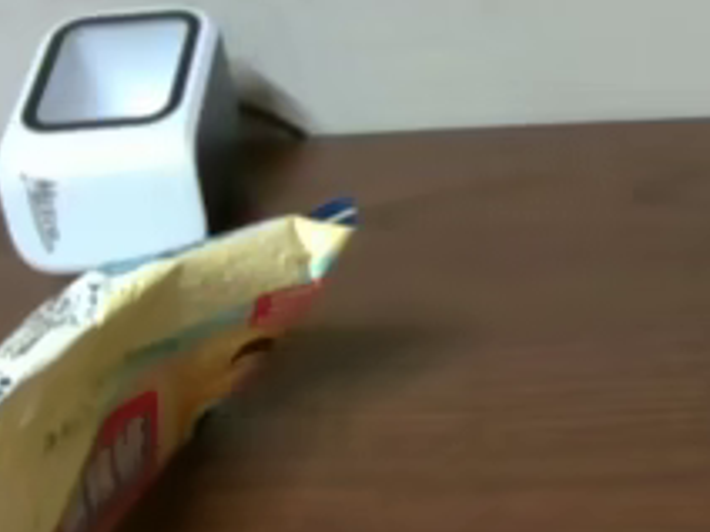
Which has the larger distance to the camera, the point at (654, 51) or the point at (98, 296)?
the point at (654, 51)
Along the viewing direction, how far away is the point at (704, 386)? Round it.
15 inches
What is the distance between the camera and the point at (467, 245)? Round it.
20 inches
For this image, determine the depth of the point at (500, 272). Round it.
19 inches
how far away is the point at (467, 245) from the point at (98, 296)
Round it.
9 inches
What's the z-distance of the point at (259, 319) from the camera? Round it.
14 inches
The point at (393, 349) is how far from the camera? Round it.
17 inches
